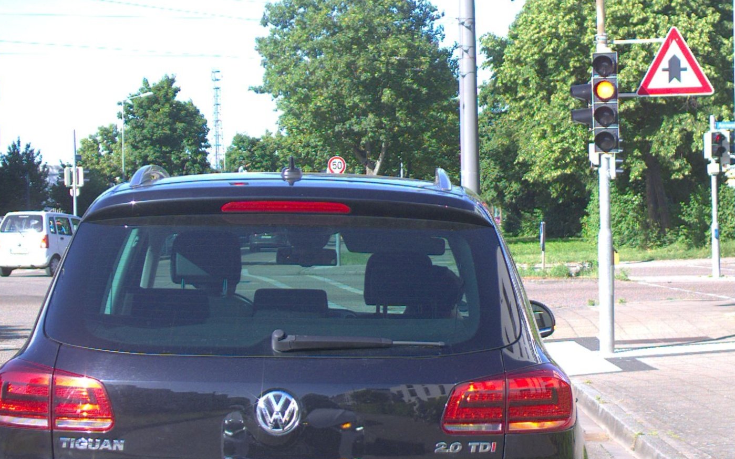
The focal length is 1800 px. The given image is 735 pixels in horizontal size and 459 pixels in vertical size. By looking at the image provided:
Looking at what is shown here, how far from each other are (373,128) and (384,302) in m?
63.8

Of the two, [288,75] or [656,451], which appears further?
[288,75]

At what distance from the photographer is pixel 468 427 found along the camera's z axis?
4.71 meters

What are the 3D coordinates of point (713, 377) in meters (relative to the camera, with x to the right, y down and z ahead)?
(3.10, 1.31, 16.07)

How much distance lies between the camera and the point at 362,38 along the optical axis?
2592 inches

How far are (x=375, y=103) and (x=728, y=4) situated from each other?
18637 mm

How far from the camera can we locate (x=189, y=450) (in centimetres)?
473

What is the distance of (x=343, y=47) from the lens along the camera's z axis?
219 feet

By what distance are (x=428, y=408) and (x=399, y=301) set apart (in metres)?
0.31

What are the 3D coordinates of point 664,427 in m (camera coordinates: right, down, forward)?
(2.06, 1.37, 12.46)

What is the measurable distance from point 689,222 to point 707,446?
137 ft

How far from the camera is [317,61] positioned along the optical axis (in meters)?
70.9

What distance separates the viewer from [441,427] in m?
4.75

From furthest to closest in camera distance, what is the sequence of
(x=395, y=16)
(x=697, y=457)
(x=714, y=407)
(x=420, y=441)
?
(x=395, y=16), (x=714, y=407), (x=697, y=457), (x=420, y=441)

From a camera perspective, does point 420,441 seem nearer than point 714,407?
Yes

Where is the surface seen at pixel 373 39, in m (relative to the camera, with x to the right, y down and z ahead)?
(0.22, -7.09, 67.48)

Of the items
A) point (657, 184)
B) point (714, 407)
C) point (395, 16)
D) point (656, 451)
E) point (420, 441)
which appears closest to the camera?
point (420, 441)

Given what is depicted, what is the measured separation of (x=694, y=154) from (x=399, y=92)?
843 inches

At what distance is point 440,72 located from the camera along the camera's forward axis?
67132mm

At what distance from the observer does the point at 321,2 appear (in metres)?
68.3

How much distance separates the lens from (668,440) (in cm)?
1159

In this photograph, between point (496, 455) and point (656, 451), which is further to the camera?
point (656, 451)

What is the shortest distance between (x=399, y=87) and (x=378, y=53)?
7.40 ft
